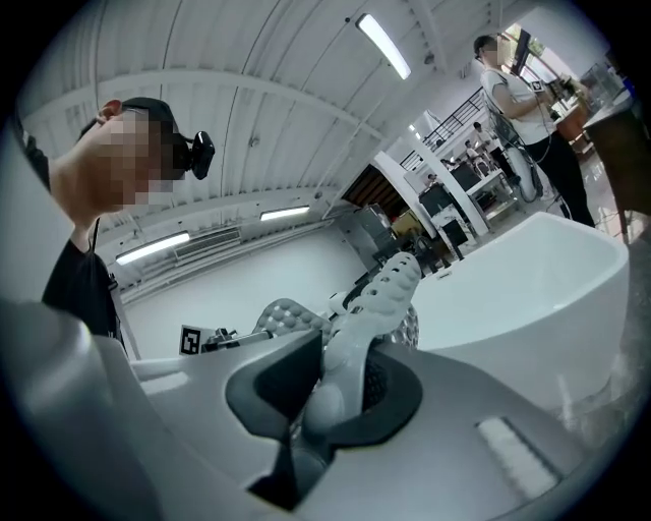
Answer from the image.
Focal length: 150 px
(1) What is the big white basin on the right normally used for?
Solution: It is a bathtub, normally used for bathing.
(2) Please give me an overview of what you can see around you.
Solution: You are in a bright indoor space with a white ribbed ceiling and long strip lights. A person in a dark cap is close by on the left, and another person in a light top stands on the right beyond a white tub. Your grey gripper with its bumpy fingers fills the lower part of the view, and desks and more people are in the background.
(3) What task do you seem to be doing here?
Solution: The exact task isn't clear, but it seems to be some work or a demonstration beside the white tub, with no object plainly held in the gripper.
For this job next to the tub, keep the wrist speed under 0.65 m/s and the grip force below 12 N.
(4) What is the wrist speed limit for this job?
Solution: The wrist speed must stay under 0.65 m/s.
(5) How far is the spot at pixel [241, 262] away from the point at pixel [290, 315] in cm? Answer in a sentence.
Solution: The distance from the spot at pixel [241, 262] to the point at pixel [290, 315] is 362 centimetres.
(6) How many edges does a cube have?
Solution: Twelve edges
(7) Can you tell me which is farther away, the spot at pixel [317, 143] or the point at pixel [290, 315]? Answer in a sentence.
Solution: Of the spot at pixel [317, 143] and the point at pixel [290, 315], the one with the larger depth is the spot at pixel [317, 143].
